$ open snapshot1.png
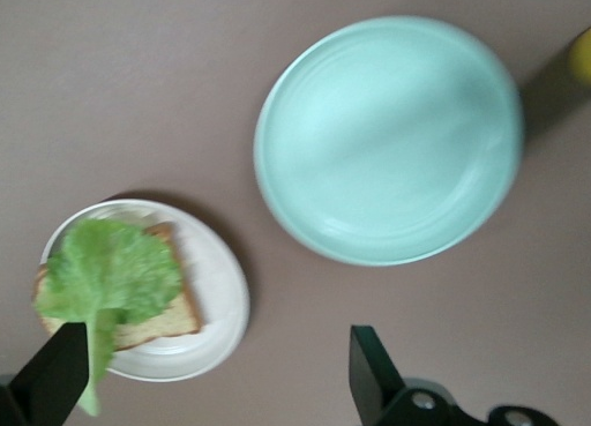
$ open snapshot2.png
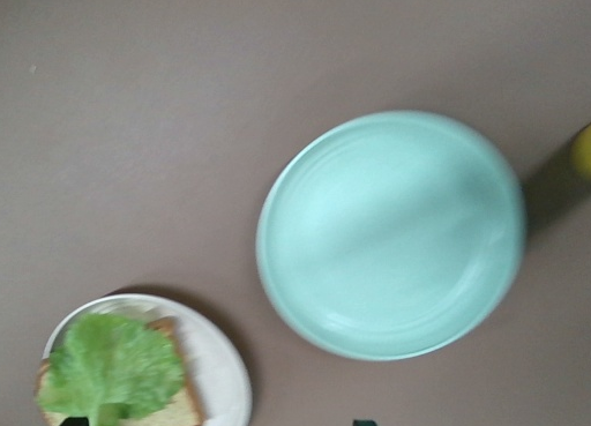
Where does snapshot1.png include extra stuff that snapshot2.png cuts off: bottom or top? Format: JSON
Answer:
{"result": "bottom"}
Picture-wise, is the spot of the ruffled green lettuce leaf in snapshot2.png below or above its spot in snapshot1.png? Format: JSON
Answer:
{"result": "below"}
